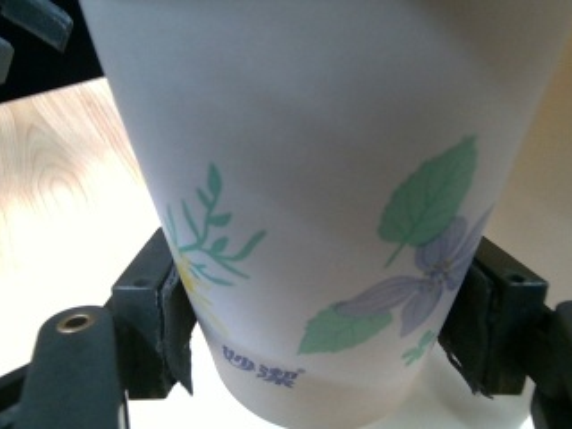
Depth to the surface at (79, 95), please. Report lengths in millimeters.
378 millimeters.
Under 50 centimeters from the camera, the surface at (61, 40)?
Yes.
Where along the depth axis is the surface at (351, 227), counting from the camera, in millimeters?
49 millimeters.
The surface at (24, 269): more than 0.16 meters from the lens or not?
Yes.
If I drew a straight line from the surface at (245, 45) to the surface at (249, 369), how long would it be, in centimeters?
5.9 centimeters.
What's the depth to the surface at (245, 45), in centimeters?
3.6 centimeters.
